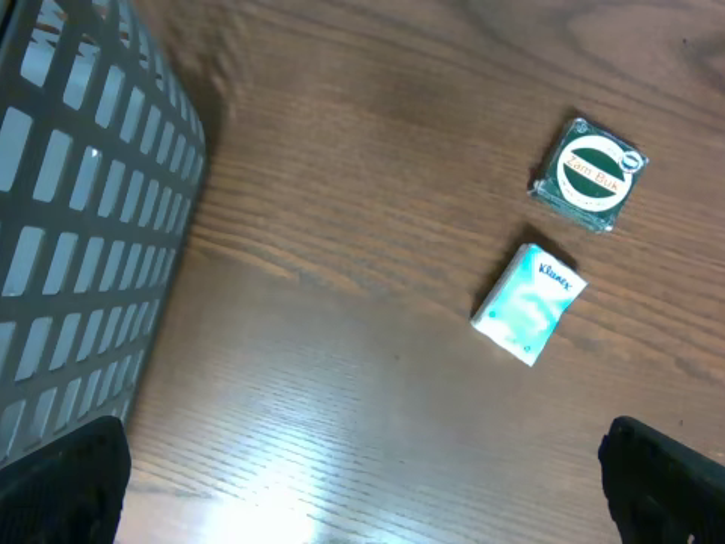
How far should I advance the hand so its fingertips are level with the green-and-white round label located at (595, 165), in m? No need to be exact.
~0.29 m
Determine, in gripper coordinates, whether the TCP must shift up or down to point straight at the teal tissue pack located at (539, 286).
Down
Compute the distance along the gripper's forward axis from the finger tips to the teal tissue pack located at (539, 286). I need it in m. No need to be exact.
~0.24 m
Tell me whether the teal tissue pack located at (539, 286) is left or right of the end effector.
Right
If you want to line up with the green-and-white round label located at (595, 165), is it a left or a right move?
Right
